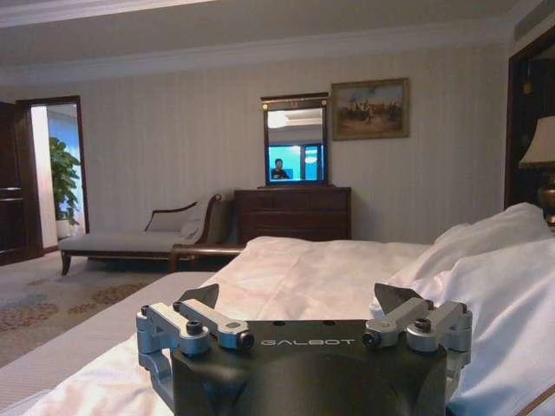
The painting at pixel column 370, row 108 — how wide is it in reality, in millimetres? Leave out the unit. 748
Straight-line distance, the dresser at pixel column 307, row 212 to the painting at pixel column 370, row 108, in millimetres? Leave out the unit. 1292
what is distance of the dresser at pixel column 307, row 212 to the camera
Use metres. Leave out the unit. 3.255
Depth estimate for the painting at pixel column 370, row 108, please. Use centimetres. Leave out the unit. 351.5
